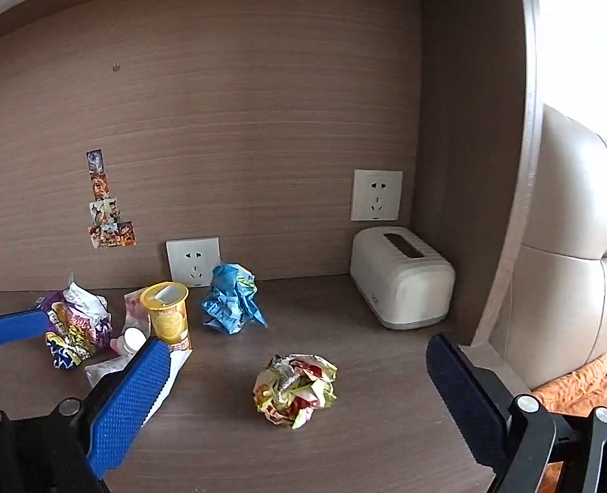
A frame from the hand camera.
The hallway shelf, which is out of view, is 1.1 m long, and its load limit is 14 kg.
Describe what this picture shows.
A wooden nook holds crumpled wrappers, a yellow cup and a white toaster-shaped object, with dark gripper fingers in the foreground.
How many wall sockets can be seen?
Two
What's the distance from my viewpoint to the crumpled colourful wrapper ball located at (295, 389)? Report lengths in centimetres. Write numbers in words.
Twenty-seven centimetres
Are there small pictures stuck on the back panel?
Yes, a few small colourful pictures are stuck on the left side of the panel.
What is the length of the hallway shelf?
1.1 m
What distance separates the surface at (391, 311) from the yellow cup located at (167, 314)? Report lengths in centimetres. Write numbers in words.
Twenty-seven centimetres
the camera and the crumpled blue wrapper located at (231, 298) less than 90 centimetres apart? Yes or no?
Yes
